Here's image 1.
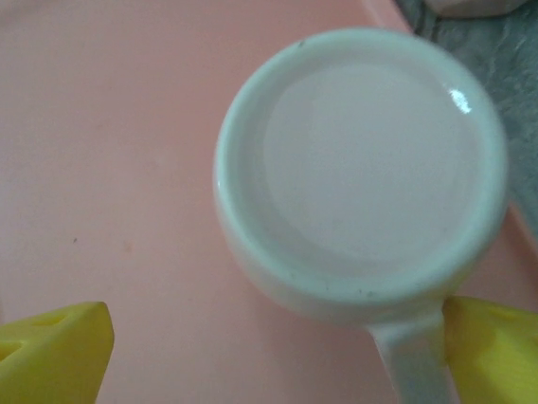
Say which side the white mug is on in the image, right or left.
right

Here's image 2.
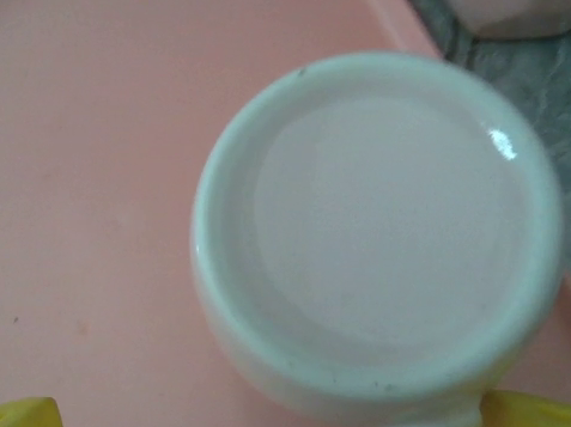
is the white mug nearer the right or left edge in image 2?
right

